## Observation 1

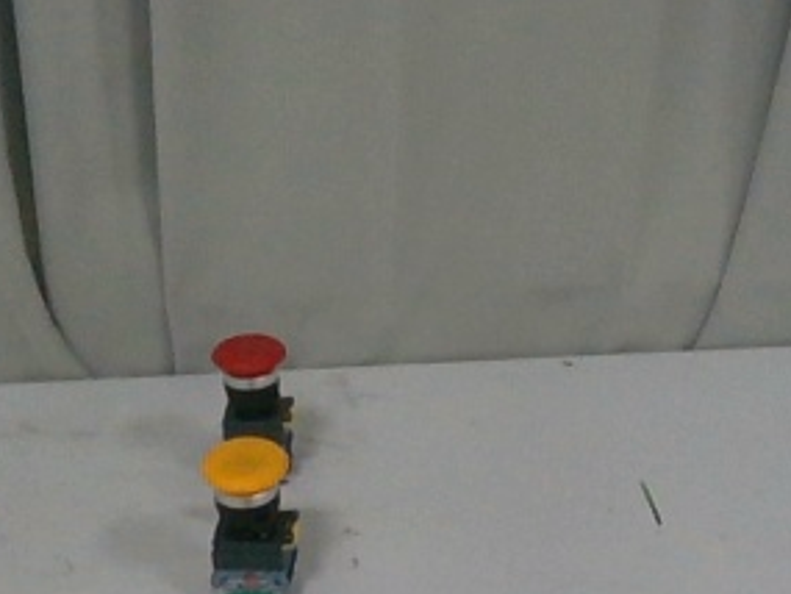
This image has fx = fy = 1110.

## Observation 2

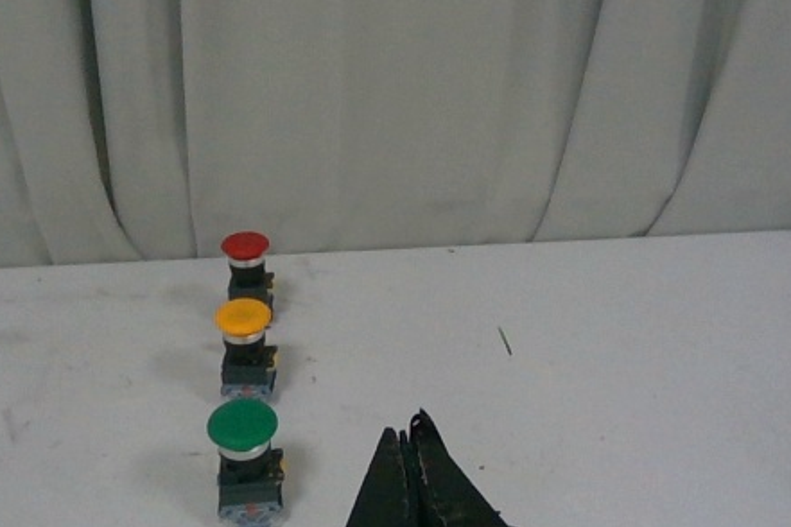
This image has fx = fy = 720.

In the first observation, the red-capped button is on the left.
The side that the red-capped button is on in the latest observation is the left.
